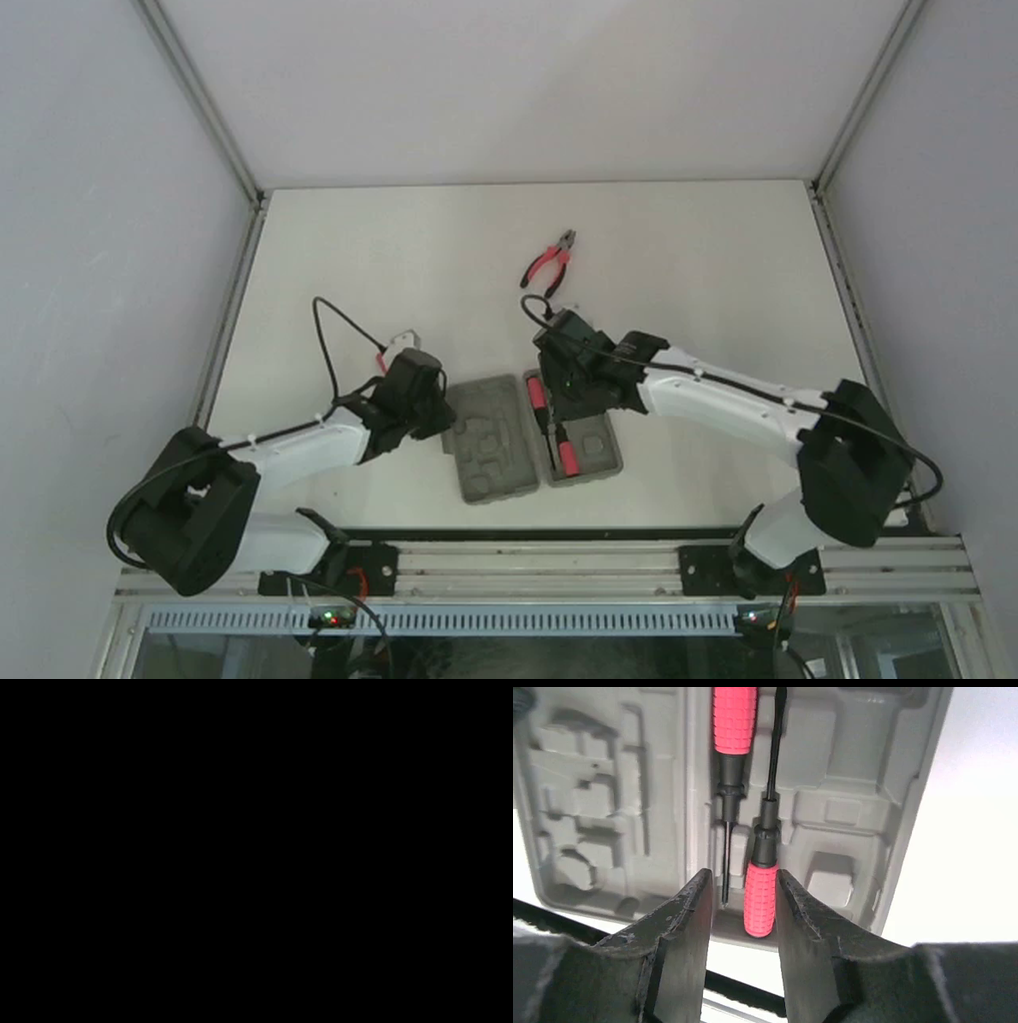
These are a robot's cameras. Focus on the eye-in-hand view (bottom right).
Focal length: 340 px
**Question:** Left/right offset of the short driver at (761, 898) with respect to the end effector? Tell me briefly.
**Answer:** About 1.1 cm to the right, I think.

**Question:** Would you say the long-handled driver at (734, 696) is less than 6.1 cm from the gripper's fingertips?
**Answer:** No

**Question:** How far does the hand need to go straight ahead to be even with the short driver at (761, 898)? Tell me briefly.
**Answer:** 2.5 cm along the approach axis.

